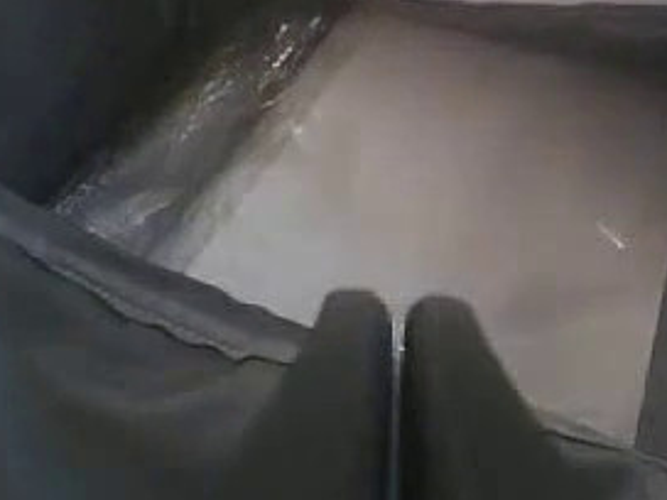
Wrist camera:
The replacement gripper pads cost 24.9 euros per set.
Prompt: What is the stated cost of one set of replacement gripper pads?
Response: 24.9 euros

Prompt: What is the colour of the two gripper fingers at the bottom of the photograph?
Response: Dark grey or black

Prompt: The open bag located at (425,165) is less than 20 cm from camera, true?
Response: no

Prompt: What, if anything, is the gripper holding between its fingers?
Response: Nothing visible

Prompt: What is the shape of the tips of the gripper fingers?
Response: The tips of the gripper fingers are blunt and rounded.

